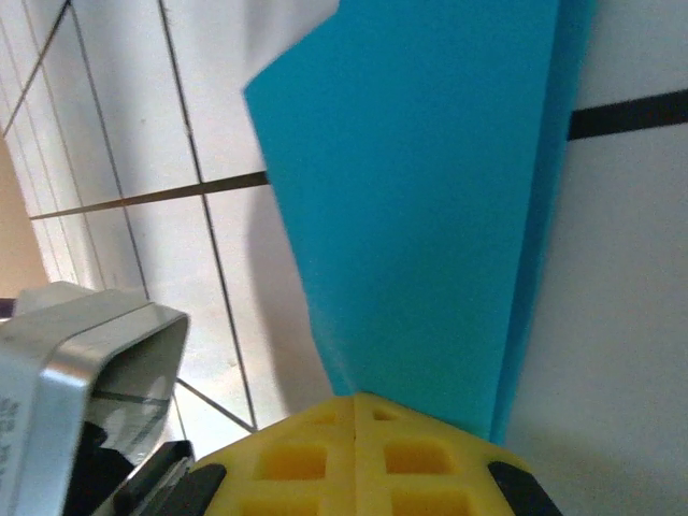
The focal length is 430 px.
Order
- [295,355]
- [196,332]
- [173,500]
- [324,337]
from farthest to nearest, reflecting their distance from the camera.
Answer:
[196,332] > [295,355] > [324,337] > [173,500]

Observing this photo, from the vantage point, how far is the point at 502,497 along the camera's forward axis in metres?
0.055

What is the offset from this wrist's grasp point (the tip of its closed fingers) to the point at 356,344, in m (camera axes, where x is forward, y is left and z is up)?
(0.006, -0.001, 0.015)

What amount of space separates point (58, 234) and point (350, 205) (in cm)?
41.4

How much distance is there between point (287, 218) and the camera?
0.112 meters

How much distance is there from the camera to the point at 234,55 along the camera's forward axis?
116mm

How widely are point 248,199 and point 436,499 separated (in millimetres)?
99

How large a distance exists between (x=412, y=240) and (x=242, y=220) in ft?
0.240

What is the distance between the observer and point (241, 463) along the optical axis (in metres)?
0.065

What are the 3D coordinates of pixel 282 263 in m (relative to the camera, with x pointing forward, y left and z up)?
(0.127, 0.018, 0.000)

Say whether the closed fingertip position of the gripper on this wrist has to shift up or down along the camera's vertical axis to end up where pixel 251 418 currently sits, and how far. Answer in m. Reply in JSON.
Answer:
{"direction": "down", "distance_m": 0.030}

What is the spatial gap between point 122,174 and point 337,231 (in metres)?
0.167

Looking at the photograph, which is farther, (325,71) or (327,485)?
(325,71)

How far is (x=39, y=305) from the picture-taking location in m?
0.112

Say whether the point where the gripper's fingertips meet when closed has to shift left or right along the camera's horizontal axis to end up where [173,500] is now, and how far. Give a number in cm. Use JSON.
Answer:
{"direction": "left", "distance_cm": 2.5}

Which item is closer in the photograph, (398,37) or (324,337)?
(398,37)

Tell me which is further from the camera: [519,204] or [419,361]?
[419,361]

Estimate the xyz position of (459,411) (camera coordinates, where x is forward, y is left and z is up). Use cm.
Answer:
(8.5, -2.3, -3.0)

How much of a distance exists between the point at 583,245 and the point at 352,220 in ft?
0.146

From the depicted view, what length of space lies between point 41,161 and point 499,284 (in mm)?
430

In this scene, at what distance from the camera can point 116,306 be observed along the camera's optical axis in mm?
104

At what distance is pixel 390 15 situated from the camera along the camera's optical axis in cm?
7.2

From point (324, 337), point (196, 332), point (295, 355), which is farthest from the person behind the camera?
point (196, 332)

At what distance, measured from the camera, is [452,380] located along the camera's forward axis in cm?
8.4

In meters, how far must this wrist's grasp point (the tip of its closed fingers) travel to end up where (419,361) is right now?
0.020

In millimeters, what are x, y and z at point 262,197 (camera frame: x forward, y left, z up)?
(125, 24, 19)

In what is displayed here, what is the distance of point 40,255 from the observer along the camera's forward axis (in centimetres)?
56.8
